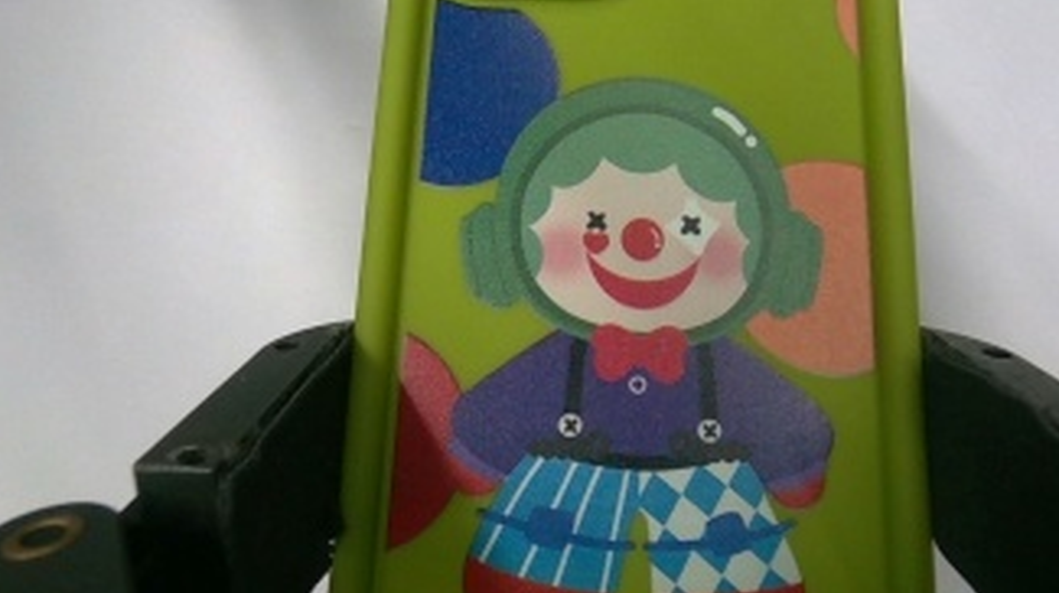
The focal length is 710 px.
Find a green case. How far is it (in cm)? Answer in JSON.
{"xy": [637, 493], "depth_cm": 8.0}
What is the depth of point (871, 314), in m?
0.082
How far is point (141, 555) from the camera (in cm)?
6.1
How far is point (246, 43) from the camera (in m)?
0.184
